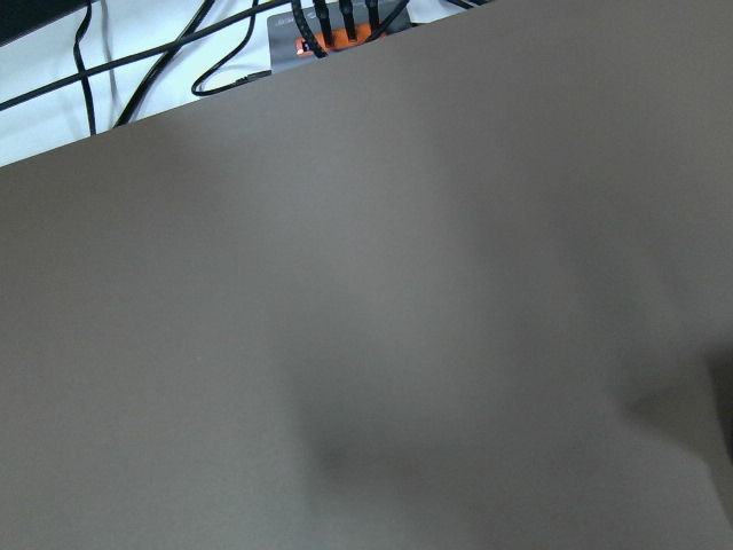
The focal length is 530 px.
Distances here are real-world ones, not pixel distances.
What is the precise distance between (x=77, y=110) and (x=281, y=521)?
1.107 ft

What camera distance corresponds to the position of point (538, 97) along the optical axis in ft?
0.90

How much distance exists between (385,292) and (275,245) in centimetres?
6.0

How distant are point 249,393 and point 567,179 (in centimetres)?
18.2

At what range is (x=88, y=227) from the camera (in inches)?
11.05

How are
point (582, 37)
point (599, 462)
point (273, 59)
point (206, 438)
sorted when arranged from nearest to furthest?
point (599, 462) < point (206, 438) < point (582, 37) < point (273, 59)

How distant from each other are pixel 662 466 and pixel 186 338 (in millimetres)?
214

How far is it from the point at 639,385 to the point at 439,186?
0.13m

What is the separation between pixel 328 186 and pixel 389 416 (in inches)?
4.65

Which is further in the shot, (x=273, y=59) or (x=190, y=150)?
(x=273, y=59)

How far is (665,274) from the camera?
238mm

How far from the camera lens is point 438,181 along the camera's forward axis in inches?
10.45

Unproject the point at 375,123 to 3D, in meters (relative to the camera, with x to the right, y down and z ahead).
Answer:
(0.004, -0.081, 0.280)

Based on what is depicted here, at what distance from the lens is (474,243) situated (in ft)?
0.83

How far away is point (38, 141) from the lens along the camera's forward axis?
39.2 centimetres

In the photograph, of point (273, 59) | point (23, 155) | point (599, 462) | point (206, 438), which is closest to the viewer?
point (599, 462)

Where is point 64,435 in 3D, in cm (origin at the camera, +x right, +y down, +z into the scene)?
(-14.0, 7.3, 24.6)

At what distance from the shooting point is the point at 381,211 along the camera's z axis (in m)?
0.26

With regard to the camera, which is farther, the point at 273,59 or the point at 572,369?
the point at 273,59

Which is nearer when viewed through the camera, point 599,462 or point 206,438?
point 599,462

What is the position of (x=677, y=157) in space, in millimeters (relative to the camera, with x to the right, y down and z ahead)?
(149, -58, 255)

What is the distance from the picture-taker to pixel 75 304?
10.52 inches

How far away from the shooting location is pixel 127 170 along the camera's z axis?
289mm
